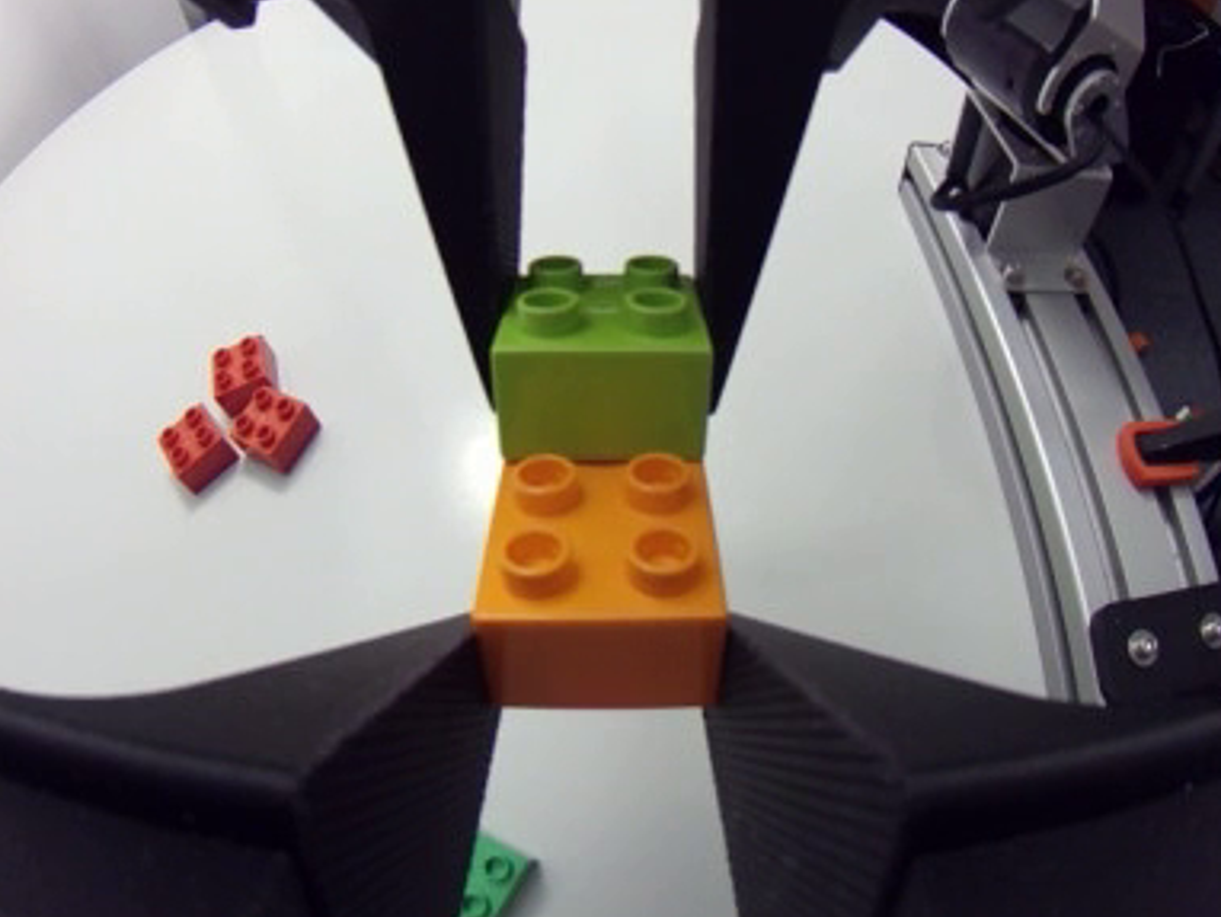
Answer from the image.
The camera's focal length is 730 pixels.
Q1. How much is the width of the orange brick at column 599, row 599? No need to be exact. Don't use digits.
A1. Thirty-one millimetres

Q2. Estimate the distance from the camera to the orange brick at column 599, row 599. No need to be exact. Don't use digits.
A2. Ninety millimetres

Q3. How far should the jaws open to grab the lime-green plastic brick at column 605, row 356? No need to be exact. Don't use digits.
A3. Thirty millimetres

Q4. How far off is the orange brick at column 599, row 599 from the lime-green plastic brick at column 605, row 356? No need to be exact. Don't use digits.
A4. Thirty-three millimetres

